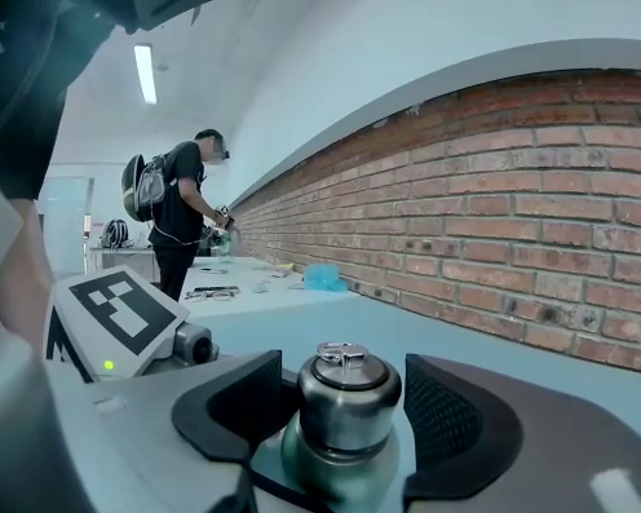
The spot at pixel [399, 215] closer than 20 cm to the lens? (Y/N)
N
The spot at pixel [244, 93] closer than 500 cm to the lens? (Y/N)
Y
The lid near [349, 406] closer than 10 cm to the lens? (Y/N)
Y
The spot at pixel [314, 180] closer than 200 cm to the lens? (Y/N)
Y
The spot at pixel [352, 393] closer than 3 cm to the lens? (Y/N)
N
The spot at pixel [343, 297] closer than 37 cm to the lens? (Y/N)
N
